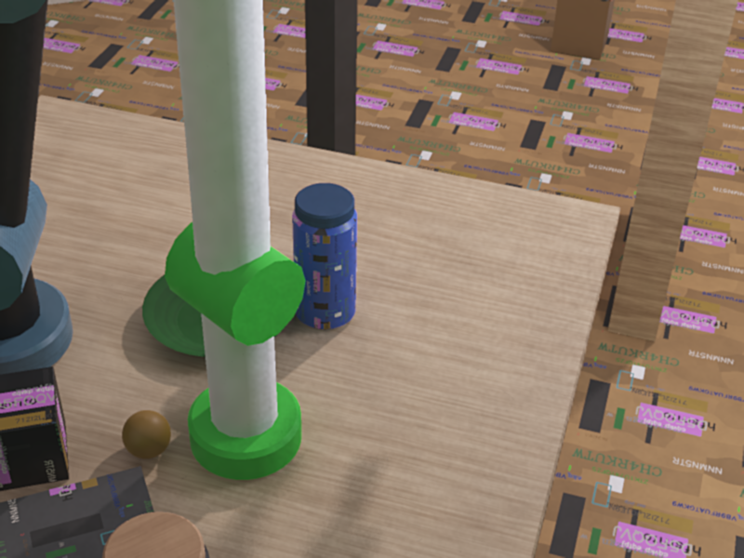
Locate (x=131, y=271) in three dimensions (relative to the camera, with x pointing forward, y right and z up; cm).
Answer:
(122.7, -25.4, 0.8)

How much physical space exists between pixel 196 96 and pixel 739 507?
153.4 cm

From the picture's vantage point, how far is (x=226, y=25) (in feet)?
2.48

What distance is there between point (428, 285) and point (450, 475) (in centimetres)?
25.9

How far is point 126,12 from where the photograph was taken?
3369 mm

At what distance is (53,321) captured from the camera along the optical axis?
111.3 cm

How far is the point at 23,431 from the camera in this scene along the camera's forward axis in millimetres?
959

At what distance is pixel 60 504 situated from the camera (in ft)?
3.18

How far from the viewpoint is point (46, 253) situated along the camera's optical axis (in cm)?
124.7

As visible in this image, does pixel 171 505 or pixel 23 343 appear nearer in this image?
pixel 171 505

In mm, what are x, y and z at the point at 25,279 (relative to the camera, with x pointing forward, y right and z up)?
(1043, -311, 0)

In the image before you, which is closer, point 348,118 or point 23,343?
point 23,343

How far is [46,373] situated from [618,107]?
7.492 ft

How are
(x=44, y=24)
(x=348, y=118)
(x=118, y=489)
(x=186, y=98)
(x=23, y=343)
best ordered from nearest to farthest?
(x=186, y=98), (x=44, y=24), (x=118, y=489), (x=23, y=343), (x=348, y=118)

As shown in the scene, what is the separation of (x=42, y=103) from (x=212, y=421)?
642 millimetres

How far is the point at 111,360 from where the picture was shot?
112.3 centimetres

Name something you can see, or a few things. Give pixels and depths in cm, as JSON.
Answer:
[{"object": "ball", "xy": [146, 434], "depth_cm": 100.2}]

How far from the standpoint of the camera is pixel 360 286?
121.5 centimetres
